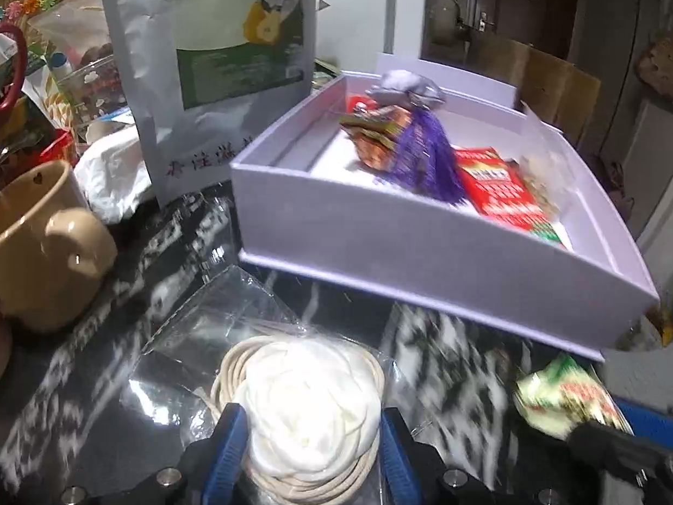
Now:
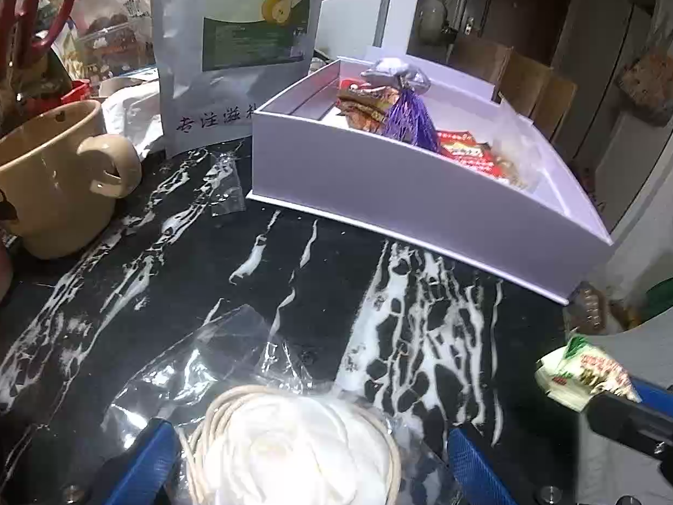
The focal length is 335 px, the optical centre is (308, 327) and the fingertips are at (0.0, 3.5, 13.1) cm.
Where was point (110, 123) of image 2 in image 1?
[90, 180]
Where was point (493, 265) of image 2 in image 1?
[520, 323]
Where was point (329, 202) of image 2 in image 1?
[329, 262]
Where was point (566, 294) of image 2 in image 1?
[605, 348]
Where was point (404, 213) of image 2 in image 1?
[415, 274]
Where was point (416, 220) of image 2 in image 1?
[429, 280]
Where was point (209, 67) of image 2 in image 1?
[191, 104]
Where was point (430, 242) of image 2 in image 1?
[445, 302]
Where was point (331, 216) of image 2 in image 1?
[332, 278]
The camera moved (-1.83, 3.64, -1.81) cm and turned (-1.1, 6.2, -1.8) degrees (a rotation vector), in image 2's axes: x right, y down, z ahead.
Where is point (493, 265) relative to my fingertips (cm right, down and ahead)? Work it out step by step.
Match in image 1: (520, 323)
Lens distortion: too large to triangulate
Estimated depth ≈ 17.9 cm
Right of the camera ≈ 11.3 cm
Down from the camera ≈ -3.8 cm
Offset = (right, down, depth) − fingertips = (11.3, -3.8, 17.9) − (0.0, 3.5, 13.1) = (11.3, -7.3, 4.8) cm
Between the fingers? no
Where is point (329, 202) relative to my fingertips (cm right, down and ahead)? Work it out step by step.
Match in image 1: (329, 262)
Lens distortion: too large to triangulate
Estimated depth ≈ 18.1 cm
Right of the camera ≈ 1.2 cm
Down from the camera ≈ -7.1 cm
Offset = (right, down, depth) − fingertips = (1.2, -7.1, 18.1) − (0.0, 3.5, 13.1) = (1.2, -10.6, 5.0) cm
Between the fingers? no
